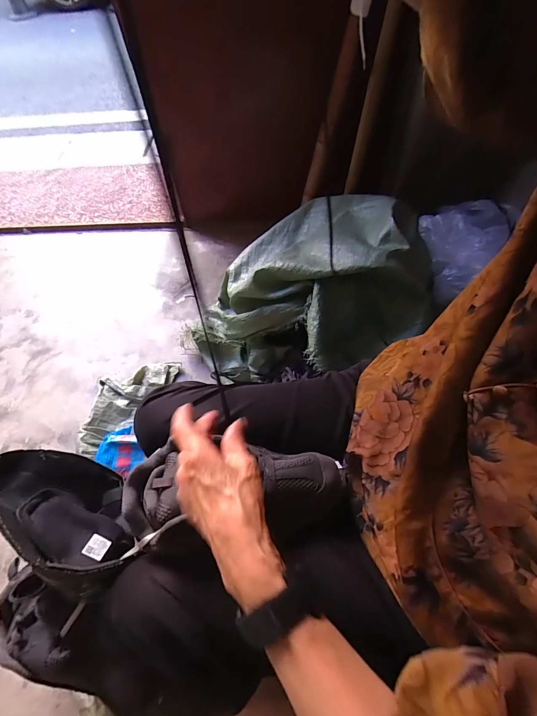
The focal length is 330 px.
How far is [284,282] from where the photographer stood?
834 millimetres

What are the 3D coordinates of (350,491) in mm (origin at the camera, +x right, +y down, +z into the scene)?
(96, 156, 386)

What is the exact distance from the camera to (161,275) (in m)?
1.204

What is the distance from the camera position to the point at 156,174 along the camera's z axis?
5.444 feet

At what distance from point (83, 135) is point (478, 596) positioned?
2.365m

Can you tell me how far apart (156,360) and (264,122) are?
80.4 cm

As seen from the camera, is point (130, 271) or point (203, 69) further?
point (130, 271)

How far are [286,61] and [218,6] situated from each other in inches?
12.40

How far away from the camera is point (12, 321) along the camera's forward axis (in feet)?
3.716

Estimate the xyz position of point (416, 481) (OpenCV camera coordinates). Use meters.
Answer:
(0.134, 0.112, 0.298)

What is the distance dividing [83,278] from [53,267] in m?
0.137

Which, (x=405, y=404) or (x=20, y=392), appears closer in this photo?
(x=405, y=404)

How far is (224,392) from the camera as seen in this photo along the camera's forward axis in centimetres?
46.1

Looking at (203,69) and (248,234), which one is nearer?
(203,69)

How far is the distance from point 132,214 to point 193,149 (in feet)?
1.898

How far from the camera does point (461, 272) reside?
732mm

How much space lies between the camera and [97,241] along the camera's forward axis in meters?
1.347

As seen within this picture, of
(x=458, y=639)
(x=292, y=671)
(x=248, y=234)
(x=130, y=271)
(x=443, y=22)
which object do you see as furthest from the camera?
(x=248, y=234)

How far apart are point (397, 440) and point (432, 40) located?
1.104 ft

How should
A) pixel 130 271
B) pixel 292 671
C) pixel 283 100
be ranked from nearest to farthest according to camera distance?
pixel 292 671 → pixel 283 100 → pixel 130 271

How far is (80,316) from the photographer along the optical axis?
115.2 centimetres

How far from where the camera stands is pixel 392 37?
88.4 cm

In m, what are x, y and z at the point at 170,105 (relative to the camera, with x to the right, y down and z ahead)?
(-0.253, -0.652, 0.851)
